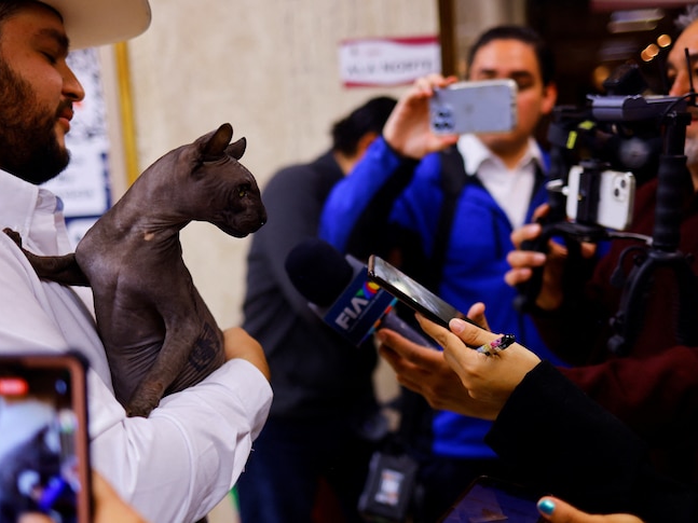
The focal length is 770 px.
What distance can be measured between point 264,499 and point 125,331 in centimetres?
56

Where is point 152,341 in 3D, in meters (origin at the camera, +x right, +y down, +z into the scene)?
(-0.22, 0.09, 0.84)

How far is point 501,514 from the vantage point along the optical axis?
1039 millimetres

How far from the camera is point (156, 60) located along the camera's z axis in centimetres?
137

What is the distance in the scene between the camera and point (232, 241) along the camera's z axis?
41.9 inches

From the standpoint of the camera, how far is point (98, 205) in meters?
1.30

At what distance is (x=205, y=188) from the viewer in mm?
805

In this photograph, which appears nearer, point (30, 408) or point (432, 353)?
point (30, 408)

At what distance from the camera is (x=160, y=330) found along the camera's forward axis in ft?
2.76

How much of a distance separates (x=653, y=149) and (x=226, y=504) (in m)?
0.87

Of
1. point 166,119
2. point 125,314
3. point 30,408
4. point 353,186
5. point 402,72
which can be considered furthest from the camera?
point 402,72

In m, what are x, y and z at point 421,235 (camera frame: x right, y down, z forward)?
(0.18, -0.06, 1.95)

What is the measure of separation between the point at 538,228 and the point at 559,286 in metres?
0.13

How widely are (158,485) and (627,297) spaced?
842mm

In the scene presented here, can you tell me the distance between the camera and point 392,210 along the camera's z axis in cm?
174

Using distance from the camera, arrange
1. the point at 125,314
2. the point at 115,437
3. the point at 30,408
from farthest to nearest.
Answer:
the point at 125,314
the point at 115,437
the point at 30,408

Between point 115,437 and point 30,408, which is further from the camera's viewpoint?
point 115,437

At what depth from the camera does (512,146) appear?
2142 millimetres

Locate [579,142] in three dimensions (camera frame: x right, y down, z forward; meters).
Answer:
(0.44, -0.23, 1.49)

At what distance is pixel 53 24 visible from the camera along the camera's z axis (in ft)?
2.85

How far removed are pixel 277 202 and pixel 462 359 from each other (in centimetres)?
40

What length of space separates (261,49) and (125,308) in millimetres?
893

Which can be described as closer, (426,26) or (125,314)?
(125,314)
